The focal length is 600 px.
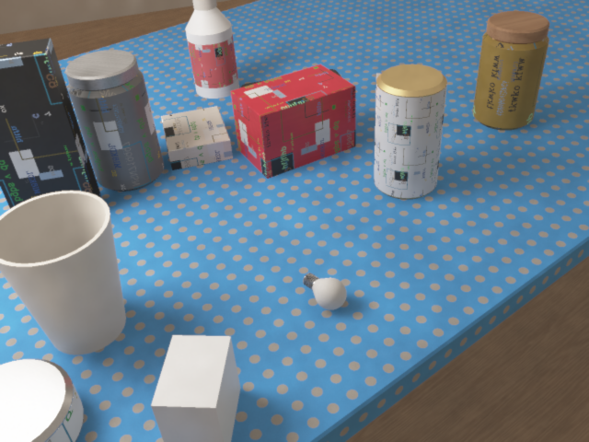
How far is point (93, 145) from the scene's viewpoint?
2.043 feet

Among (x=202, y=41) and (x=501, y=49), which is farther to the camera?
(x=202, y=41)

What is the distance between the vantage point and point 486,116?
70.7 centimetres

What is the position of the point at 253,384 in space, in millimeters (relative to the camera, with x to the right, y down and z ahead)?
(-31, 122, 447)

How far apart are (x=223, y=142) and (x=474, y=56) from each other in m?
0.429

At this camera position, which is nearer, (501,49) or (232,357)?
(232,357)

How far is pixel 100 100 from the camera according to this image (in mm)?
586

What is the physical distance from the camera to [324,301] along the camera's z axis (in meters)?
0.487

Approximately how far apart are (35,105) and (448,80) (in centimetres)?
53.8

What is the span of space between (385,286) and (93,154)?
0.338m

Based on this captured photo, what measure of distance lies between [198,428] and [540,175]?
1.473ft

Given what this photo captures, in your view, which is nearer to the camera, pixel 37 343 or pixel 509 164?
pixel 37 343

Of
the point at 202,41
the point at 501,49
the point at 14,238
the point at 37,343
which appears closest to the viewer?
the point at 14,238

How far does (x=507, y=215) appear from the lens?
58.5 cm

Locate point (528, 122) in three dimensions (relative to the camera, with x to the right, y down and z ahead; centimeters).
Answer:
(27.8, -11.6, 70.8)

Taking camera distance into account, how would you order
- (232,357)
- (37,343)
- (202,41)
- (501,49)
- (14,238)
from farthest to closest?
(202,41)
(501,49)
(37,343)
(14,238)
(232,357)

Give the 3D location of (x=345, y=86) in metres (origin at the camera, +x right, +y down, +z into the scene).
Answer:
(0.056, -0.148, 0.655)

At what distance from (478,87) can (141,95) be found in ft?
1.269

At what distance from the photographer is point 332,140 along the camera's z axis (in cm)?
68.0

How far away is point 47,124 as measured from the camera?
557mm

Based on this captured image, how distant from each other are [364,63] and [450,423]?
71.3cm

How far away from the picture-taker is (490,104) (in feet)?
2.281

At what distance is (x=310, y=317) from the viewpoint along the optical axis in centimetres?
49.6
